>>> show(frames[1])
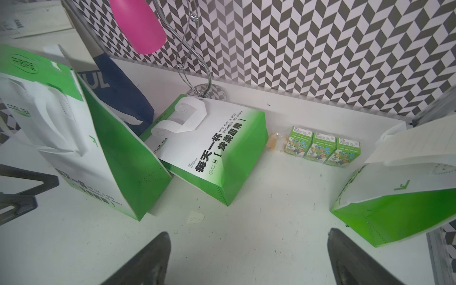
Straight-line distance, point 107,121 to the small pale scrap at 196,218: 0.24 meters.
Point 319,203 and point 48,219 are 0.61 meters apart.
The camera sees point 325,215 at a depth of 0.34 meters.
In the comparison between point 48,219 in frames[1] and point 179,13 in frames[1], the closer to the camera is point 48,219 in frames[1].
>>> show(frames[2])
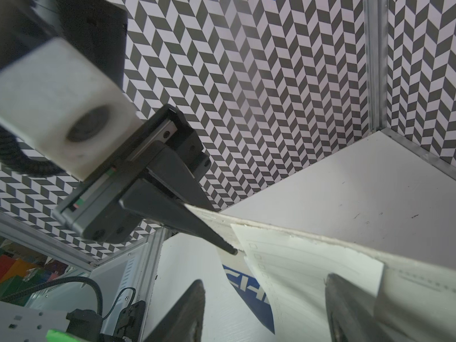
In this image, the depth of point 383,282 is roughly 0.07 meters.
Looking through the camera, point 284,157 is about 0.55 meters away.
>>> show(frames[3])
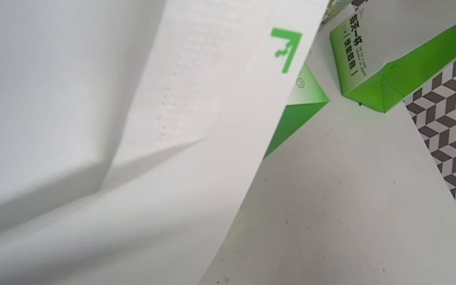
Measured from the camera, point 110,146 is 0.09 meters away.
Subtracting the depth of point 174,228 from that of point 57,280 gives -0.02 meters.
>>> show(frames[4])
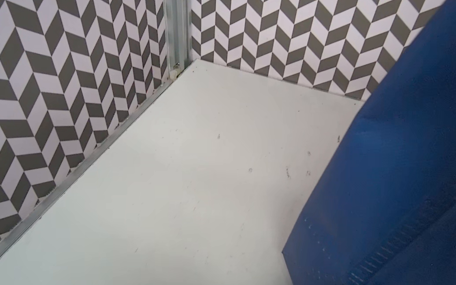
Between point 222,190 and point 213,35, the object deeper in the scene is point 213,35.
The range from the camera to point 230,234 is 0.27 meters.
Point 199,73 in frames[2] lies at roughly 0.42 meters from the camera.
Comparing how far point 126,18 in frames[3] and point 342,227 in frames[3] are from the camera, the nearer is point 126,18 in frames[3].
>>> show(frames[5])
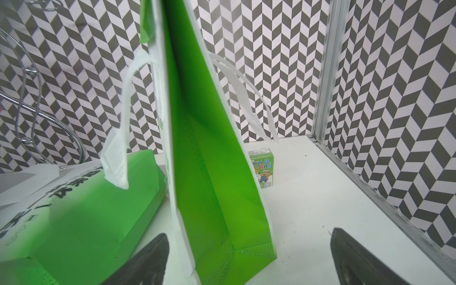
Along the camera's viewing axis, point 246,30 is 0.39 meters out.
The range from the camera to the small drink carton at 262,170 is 0.32 meters.
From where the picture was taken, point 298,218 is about 0.27 meters away.
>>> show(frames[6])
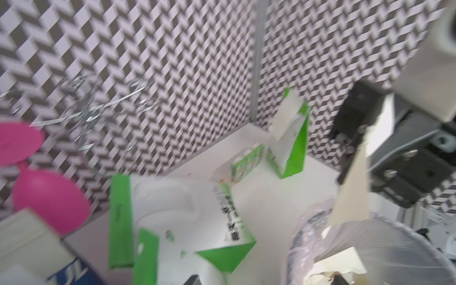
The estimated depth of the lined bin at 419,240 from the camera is 0.24 meters.
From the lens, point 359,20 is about 0.56 meters away.
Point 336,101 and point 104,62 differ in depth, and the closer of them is point 104,62.
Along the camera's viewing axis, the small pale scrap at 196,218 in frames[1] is 0.35 meters out.
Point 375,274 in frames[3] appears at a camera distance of 0.40 meters.
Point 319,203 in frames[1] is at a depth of 0.35 meters.
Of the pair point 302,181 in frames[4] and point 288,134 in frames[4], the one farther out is point 288,134 in frames[4].
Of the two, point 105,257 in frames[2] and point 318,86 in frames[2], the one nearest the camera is point 318,86 in frames[2].
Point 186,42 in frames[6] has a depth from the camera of 0.60 meters.
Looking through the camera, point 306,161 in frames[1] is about 0.40 meters away.
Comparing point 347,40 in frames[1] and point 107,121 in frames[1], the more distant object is point 347,40 in frames[1].
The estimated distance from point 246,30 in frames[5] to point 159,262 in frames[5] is 0.45 meters.
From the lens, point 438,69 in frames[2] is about 0.30 meters away.
